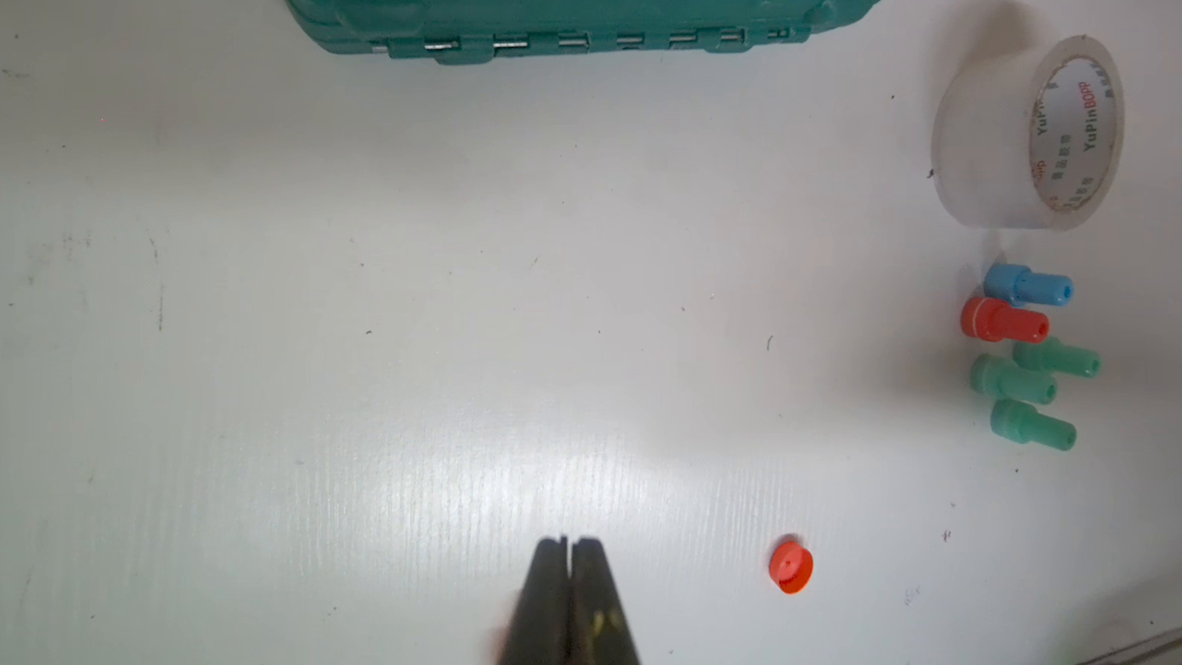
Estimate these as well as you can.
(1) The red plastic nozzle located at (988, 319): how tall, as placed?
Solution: 4 centimetres
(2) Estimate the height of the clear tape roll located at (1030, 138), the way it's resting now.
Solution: 5 centimetres
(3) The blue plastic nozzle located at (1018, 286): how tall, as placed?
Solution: 4 centimetres
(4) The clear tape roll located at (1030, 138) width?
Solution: 11 centimetres
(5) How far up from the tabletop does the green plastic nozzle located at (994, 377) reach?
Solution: 4 centimetres
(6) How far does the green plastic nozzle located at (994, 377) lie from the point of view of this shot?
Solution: 33 centimetres
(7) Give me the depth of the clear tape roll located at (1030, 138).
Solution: 26 centimetres
